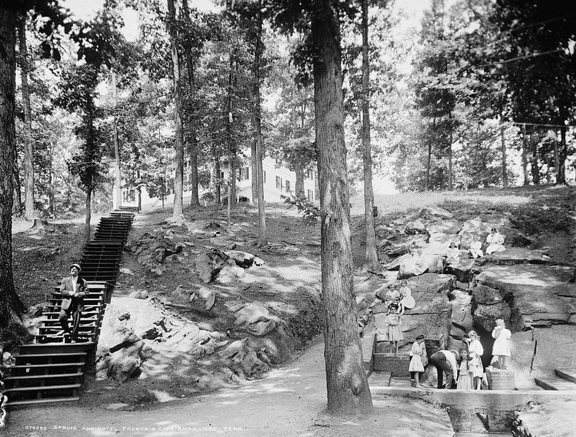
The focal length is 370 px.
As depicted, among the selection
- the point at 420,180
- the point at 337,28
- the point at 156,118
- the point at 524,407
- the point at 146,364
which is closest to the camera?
the point at 337,28

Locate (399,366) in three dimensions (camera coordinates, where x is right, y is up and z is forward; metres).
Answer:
(3.24, -4.30, 10.83)

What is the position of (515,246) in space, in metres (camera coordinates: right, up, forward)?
(11.07, -1.35, 18.17)

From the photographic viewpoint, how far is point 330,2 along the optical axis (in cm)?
594

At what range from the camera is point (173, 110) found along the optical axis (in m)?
29.7

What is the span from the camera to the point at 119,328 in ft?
34.4

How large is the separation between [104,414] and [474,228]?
1841cm

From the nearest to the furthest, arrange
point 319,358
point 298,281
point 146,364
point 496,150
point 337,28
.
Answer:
point 496,150 → point 337,28 → point 146,364 → point 319,358 → point 298,281

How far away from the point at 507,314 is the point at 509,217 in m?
10.8

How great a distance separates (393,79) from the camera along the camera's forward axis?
19.3m

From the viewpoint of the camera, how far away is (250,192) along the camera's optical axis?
151 feet

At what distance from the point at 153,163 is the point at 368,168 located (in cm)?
2351

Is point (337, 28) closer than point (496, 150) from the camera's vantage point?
No

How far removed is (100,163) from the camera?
1689cm

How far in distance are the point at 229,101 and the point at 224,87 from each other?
3.58 feet

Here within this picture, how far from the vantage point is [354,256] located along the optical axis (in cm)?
2105

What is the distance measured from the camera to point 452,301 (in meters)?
14.4

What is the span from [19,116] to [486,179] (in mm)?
42897

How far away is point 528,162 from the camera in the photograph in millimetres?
4672

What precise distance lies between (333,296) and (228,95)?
19673 mm

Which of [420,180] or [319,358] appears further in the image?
[420,180]

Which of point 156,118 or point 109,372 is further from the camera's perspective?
point 156,118

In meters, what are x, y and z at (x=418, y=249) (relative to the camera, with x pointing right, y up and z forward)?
(6.63, -1.56, 18.92)
